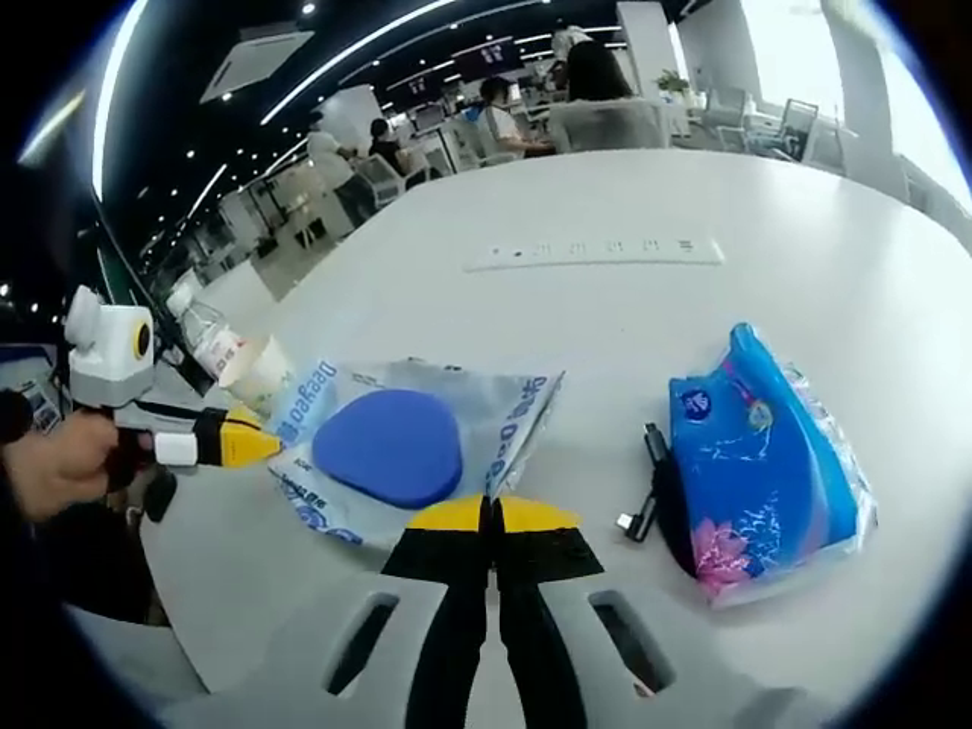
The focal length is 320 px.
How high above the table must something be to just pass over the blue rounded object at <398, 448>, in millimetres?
Its top is 43 millimeters up.
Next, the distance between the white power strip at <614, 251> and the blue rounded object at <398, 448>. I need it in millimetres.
roughly 289 millimeters
